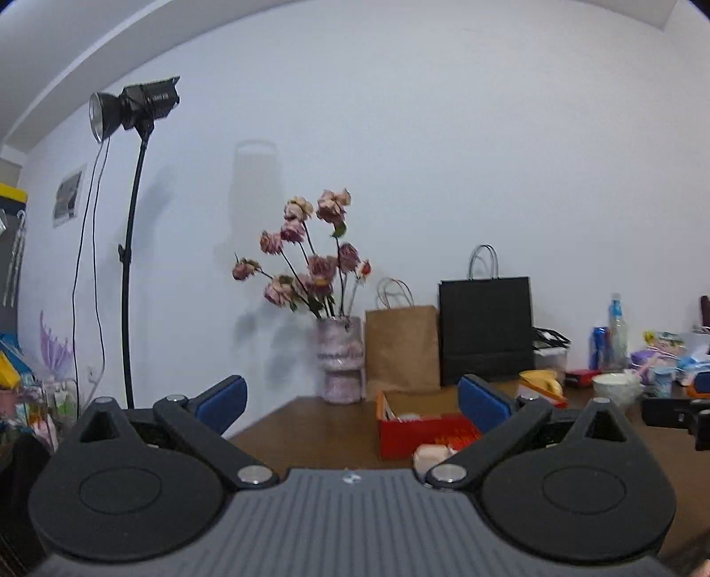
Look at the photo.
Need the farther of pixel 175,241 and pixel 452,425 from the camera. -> Pixel 175,241
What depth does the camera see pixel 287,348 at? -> About 102.8 cm
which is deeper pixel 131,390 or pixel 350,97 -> Pixel 350,97
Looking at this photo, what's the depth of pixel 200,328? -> About 109.7 cm
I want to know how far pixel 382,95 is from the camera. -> About 102.4 cm
